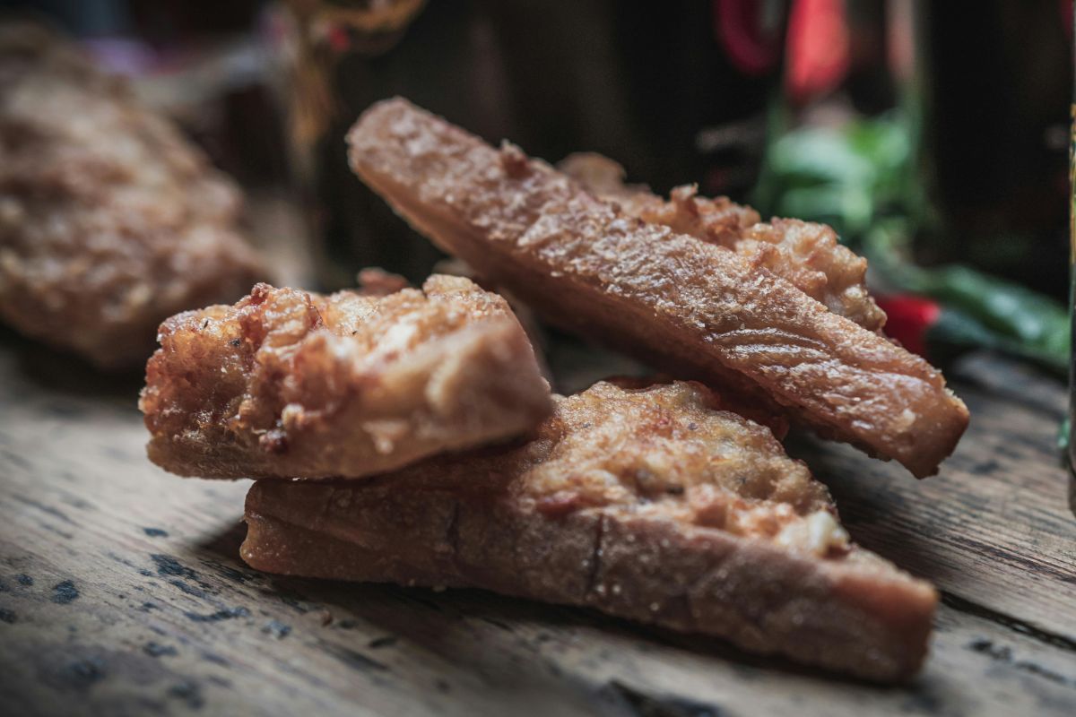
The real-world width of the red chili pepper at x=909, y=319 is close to 1.1 centimeters.
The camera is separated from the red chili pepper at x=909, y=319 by 24.9 centimeters.
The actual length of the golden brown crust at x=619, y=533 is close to 7.9 centimeters.
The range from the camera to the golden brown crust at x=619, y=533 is 16.9 centimeters.
